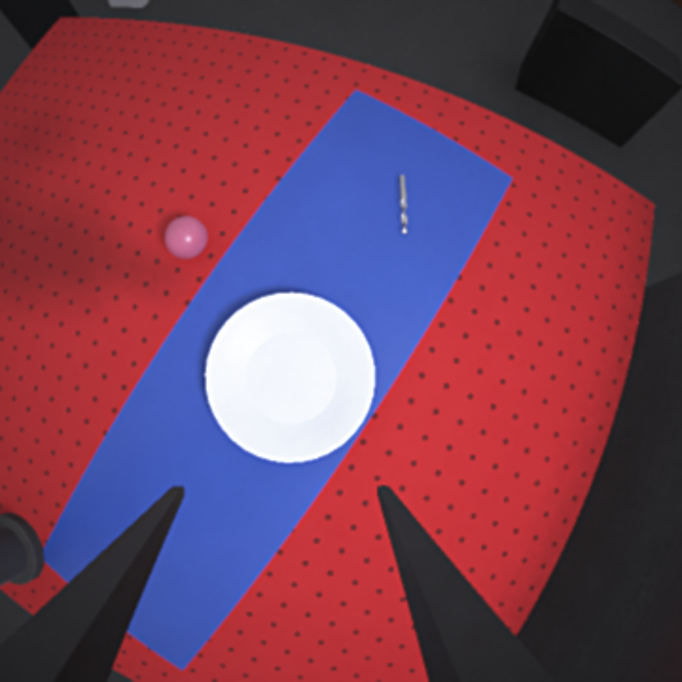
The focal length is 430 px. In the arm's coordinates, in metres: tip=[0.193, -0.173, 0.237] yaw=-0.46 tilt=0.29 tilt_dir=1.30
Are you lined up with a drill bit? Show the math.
Drill bit: pixel (404, 203)
Going straight down, the gripper lands at: (309, 437)
Error right in the picture ≈ 0.103 m
Error up in the picture ≈ 0.235 m
Picture right, in the arm's axes = (cos(yaw), sin(yaw)) = (cos(-0.46), sin(-0.46)) = (0.896, -0.444)
Picture up, in the arm's axes = (-sin(yaw), cos(yaw)) = (0.444, 0.896)
Move = error right · picture right + error up · picture up = 0.103 · (0.896, -0.444) + 0.235 · (0.444, 0.896) = (0.197, 0.165) m
New position = tip + move = (0.193, -0.173) + (0.197, 0.165) = (0.390, -0.008) m
Length of the move = √(0.197² + 0.165²) = 0.257 m
Lined up (within 0.02 m)? 0.257 ≥ 0.02, so no
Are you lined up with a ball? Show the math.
Ball: pixel (186, 237)
Going straight down, the gripper lands at: (309, 437)
Error right in the picture ≈ -0.115 m
Error up in the picture ≈ 0.191 m
Picture right, in the arm's axes = (cos(yaw), sin(yaw)) = (cos(-0.46), sin(-0.46)) = (0.896, -0.444)
Picture up, in the arm's axes = (-sin(yaw), cos(yaw)) = (0.444, 0.896)
Move = error right · picture right + error up · picture up = -0.115 · (0.896, -0.444) + 0.191 · (0.444, 0.896) = (-0.018, 0.222) m
New position = tip + move = (0.193, -0.173) + (-0.018, 0.222) = (0.175, 0.049) m
Length of the move = √((-0.018)² + 0.222²) = 0.223 m
Lined up (within 0.02 m)? 0.223 ≥ 0.02, so no
